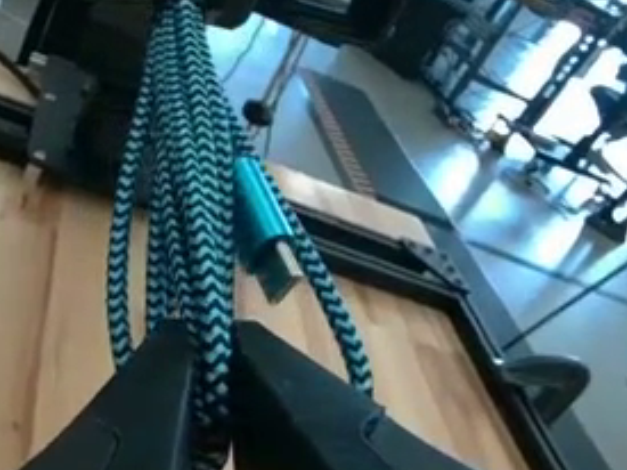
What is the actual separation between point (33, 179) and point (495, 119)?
4647 millimetres

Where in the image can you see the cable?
(185, 197)

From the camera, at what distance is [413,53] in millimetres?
5099

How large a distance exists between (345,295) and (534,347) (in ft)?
7.597

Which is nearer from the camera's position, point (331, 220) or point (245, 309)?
point (245, 309)

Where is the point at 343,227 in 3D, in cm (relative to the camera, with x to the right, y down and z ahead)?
(2.5, -0.8, 73.7)

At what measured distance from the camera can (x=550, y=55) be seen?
5007mm

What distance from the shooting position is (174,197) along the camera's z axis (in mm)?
119

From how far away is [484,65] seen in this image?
16.452 ft

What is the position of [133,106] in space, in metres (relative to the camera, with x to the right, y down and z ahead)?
(-0.142, -0.102, 0.567)

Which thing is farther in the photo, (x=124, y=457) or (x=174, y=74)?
(x=174, y=74)

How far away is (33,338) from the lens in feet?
1.396

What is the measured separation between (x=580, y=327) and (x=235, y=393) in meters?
3.294

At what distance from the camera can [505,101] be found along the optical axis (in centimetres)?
499.6

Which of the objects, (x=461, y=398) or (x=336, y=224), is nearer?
(x=461, y=398)

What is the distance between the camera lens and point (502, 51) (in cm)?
504.8

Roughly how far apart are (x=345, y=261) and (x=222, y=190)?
0.572 metres

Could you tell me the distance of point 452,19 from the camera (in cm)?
500.2
